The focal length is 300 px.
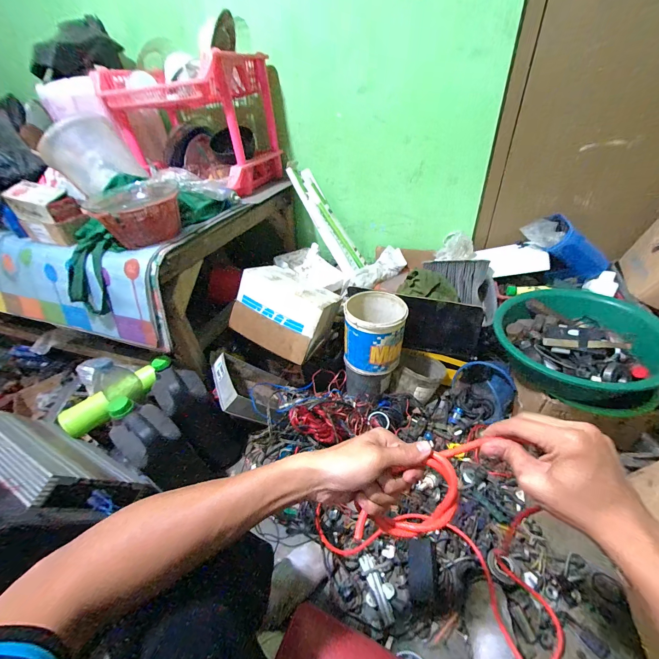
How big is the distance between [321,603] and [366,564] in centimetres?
11.8

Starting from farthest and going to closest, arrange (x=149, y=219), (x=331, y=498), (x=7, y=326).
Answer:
1. (x=7, y=326)
2. (x=149, y=219)
3. (x=331, y=498)

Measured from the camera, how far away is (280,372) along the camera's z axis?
1.073m

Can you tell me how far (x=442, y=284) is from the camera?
0.948 m

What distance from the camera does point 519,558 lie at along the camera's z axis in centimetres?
63.3

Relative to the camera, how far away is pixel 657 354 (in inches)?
26.11

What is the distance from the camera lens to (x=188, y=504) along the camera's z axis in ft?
0.910

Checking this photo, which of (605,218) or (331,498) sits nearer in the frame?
(331,498)

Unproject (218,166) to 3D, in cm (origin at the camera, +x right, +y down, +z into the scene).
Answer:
(-35.8, -52.6, 95.1)

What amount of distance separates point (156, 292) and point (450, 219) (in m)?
0.948

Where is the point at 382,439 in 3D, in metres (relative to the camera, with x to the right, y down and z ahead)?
(0.056, 0.118, 0.316)

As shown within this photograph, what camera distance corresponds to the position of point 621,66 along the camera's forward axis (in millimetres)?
734

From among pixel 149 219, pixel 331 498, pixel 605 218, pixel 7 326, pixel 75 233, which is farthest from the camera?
pixel 7 326

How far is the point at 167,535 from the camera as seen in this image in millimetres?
259

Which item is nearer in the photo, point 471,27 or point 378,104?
point 471,27

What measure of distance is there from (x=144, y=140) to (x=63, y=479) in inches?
40.80

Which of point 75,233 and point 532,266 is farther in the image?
point 532,266

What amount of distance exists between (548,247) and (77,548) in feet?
3.786

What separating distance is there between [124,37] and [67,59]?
0.284 metres

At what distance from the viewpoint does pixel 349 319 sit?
81.2cm

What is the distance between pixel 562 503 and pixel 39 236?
120.0 centimetres

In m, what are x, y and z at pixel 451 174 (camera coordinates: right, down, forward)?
(0.403, -0.512, 0.976)

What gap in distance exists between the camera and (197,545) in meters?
0.266
